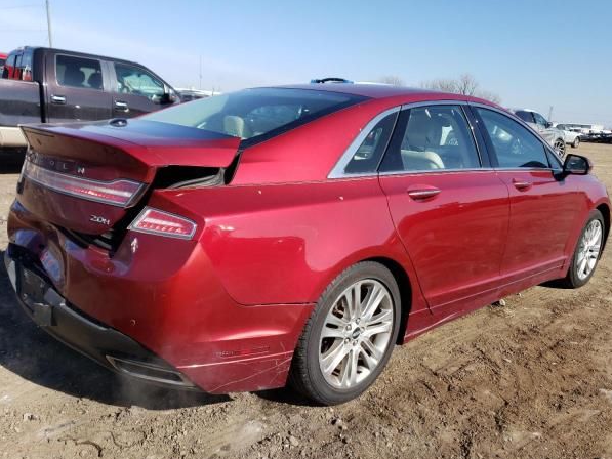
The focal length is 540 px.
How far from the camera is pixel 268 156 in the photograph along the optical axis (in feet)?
7.80

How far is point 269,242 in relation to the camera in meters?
2.22

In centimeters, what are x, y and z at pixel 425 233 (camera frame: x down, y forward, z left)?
(2, 287, -64)

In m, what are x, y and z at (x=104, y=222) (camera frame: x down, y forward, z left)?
(-0.03, 2.17, 0.81)

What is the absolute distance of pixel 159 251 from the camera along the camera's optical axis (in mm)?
2048

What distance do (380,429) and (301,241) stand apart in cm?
100

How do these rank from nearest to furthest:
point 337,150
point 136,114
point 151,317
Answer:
1. point 151,317
2. point 337,150
3. point 136,114

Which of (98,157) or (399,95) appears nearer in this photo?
(98,157)

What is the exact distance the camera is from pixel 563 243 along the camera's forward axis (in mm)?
4214

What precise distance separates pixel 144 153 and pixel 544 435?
2.25 m

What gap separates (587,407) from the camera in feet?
9.38

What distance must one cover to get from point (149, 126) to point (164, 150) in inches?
25.4

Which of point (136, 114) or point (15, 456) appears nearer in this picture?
point (15, 456)

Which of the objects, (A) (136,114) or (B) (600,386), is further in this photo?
(A) (136,114)

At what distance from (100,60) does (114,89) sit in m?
0.48

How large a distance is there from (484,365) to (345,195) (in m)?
1.51

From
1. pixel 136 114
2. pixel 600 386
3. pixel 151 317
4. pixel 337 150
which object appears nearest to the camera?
pixel 151 317

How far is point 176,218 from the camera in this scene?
2.07 metres

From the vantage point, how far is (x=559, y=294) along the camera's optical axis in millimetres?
4605

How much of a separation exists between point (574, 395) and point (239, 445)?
6.16 ft

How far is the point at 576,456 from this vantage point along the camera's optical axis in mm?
2447

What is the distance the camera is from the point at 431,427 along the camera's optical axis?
258 centimetres

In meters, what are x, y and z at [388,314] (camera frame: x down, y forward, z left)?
(0.45, 2.84, -0.43)
